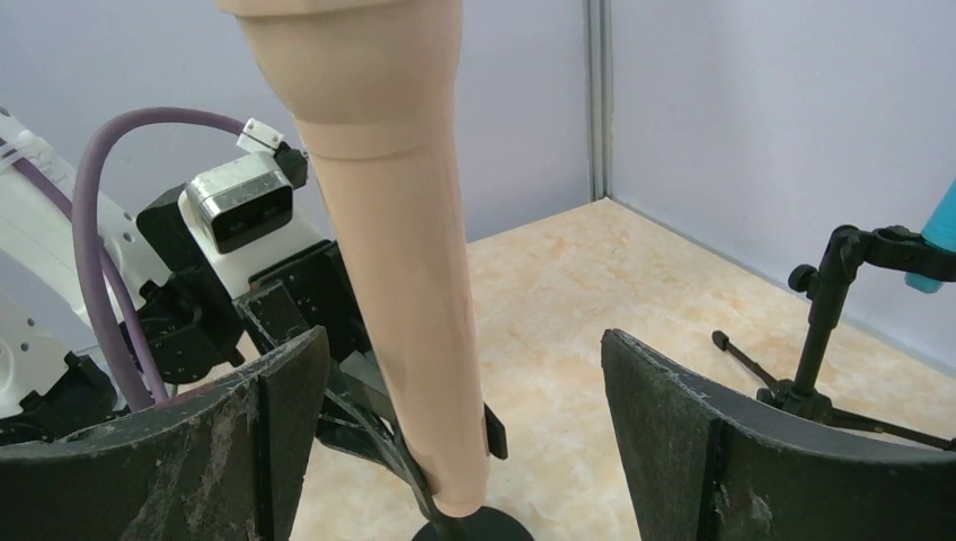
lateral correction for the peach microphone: 2.1 cm to the left
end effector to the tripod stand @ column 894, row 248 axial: 13.0 cm
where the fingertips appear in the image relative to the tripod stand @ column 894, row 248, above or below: Below
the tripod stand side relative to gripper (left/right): Right
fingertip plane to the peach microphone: 1.7 cm
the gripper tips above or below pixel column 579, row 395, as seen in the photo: Above
